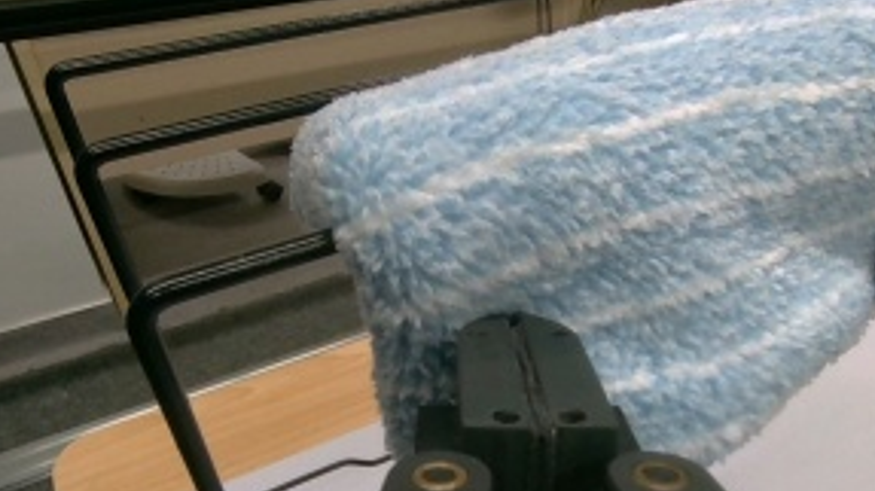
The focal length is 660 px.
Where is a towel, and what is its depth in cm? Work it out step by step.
Location: (666, 196)
Edges: (609, 20), (731, 448)
Span in pixels = √((731 - 609)² + (448 - 20)²) = 445 px
True span ≈ 8.9 cm
Distance from the camera = focal length · true span / span in pixels = 660 · 8.9 / 445 = 13.2 cm
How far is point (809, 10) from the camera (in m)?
0.14
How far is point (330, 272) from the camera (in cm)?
153.7
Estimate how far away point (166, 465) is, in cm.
41.0
